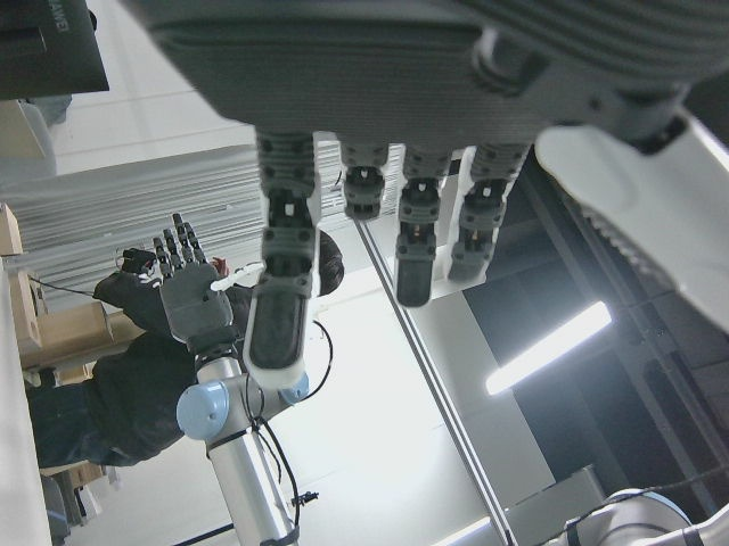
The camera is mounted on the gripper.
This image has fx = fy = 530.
[INFO] depth diff pixel column 246, row 509 - pixel column 302, row 99: 61.7 cm
[INFO] depth diff pixel column 190, row 190 - pixel column 232, row 472: 148.6 cm
[INFO] depth diff pixel column 123, row 393 - pixel column 444, row 258: 124.8 cm
[INFO] camera range to pixel column 105, row 207: 209.4 cm
[INFO] dist pixel column 246, row 509 to pixel column 105, row 207: 173.0 cm
[INFO] est. distance pixel column 444, row 258 to pixel column 190, row 190: 215.0 cm
